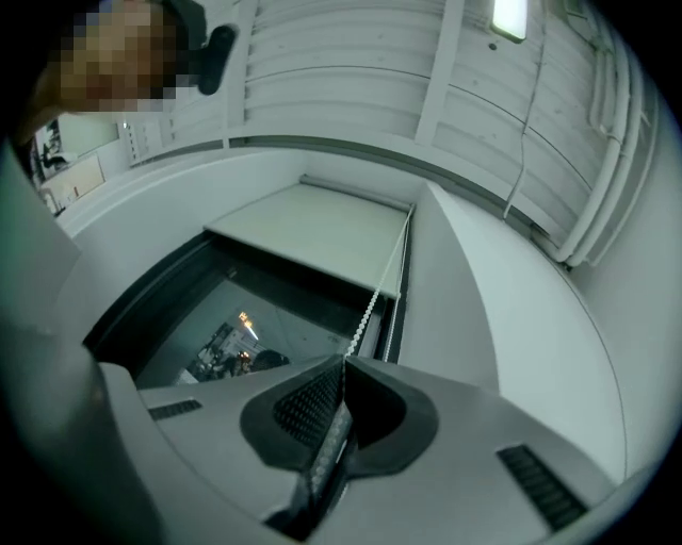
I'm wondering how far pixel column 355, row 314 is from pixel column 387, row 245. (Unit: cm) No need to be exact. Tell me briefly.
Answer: About 31 centimeters, straight-line.
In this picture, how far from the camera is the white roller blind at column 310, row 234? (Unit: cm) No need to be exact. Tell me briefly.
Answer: 55 centimeters from the camera.
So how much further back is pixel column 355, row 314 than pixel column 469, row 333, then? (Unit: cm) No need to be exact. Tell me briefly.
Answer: Looks like 26 centimeters.
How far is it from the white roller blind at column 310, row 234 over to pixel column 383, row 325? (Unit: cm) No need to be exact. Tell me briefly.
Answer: Approximately 38 centimeters.
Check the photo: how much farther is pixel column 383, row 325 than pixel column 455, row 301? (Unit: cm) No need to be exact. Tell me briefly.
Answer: About 18 centimeters.
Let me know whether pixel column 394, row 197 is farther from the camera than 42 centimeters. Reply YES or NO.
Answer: YES
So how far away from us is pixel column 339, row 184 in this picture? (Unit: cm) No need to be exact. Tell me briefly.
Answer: Close to 91 centimeters.
